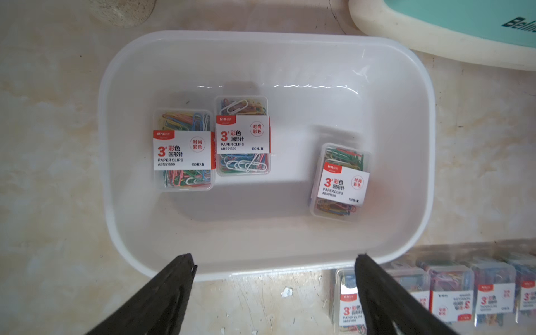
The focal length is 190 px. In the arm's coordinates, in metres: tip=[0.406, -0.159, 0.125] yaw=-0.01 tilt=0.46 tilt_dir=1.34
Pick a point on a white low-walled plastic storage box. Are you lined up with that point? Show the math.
White low-walled plastic storage box: at (347, 88)
Spot straight below the gripper: (258, 210)
Gap right in the picture ≈ 0.092 m
Gap up in the picture ≈ 0.120 m
Picture right, in the arm's axes = (cos(yaw), sin(yaw)) = (cos(-0.01), sin(-0.01)) = (1.000, -0.010)
Picture up, in the arm's axes = (-sin(yaw), cos(yaw)) = (0.010, 1.000)
Move = gap right × picture right + gap up × picture up = 0.092 × (1.000, -0.010) + 0.120 × (0.010, 1.000) = (0.093, 0.119) m
New position = tip + move = (0.406, -0.159) + (0.093, 0.119) = (0.499, -0.040) m
Distance to move = √(0.093² + 0.119²) = 0.151 m
Lined up (within 0.02 m)? 0.151 ≥ 0.02, so no
